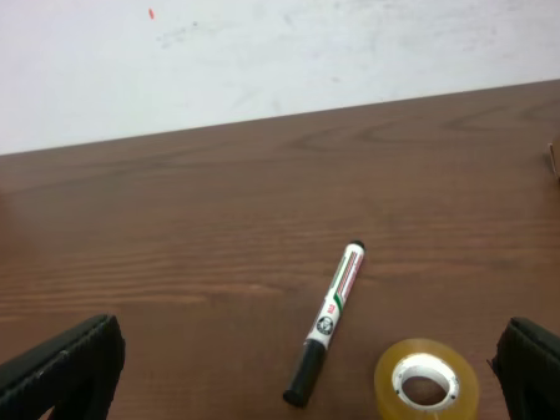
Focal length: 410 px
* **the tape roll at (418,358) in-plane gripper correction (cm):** right 7, then down 11
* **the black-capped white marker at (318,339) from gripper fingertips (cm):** 17
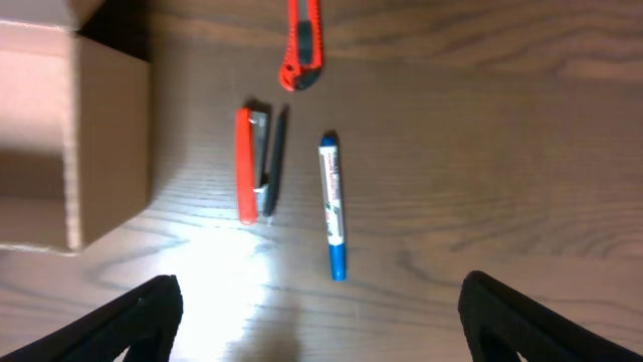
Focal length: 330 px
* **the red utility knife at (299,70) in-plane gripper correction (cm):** left 2, then up 4
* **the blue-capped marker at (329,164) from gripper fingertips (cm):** 21
